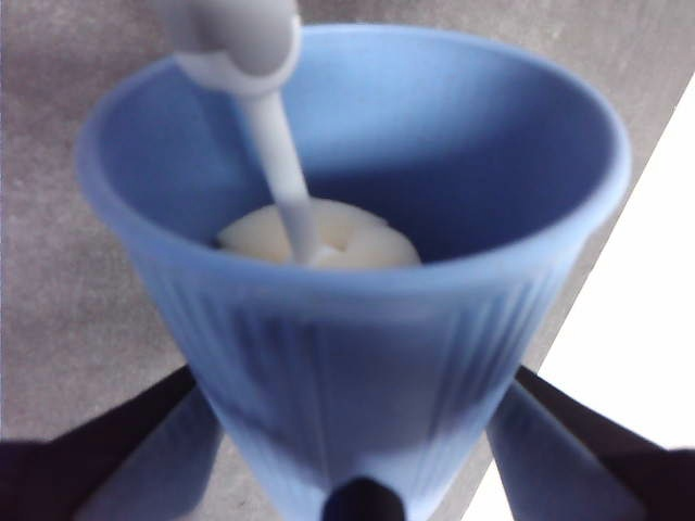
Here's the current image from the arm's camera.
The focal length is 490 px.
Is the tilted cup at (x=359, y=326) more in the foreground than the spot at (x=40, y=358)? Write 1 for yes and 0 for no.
1

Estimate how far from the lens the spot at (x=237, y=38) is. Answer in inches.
approximately 3.3 inches

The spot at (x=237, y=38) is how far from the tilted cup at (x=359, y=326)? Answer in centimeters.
approximately 5.8 centimeters

